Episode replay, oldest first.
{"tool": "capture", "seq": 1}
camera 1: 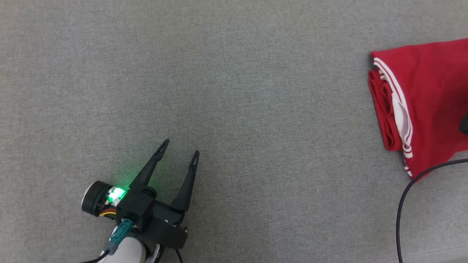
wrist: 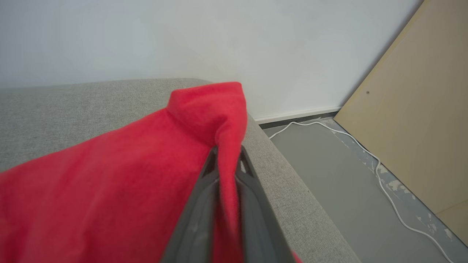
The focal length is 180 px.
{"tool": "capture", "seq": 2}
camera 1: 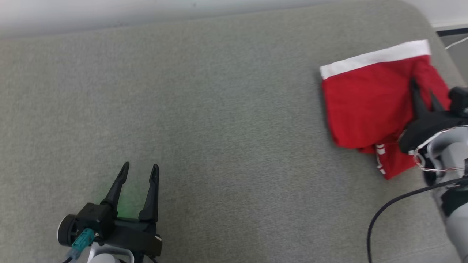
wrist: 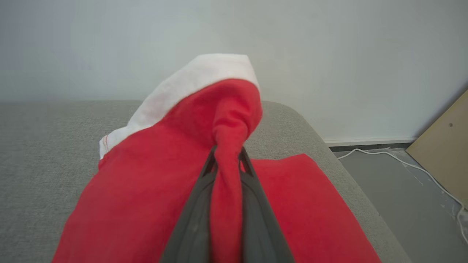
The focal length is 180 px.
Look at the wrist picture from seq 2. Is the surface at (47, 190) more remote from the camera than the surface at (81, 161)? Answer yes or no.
No
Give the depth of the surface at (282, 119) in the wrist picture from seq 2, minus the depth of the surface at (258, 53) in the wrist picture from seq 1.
-19.5 centimeters
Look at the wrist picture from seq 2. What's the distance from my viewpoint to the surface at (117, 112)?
Approx. 21.7 centimeters
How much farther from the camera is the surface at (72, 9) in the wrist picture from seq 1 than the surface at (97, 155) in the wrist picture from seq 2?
10.4 centimeters
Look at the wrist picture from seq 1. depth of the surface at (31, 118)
Approx. 17.2 centimeters
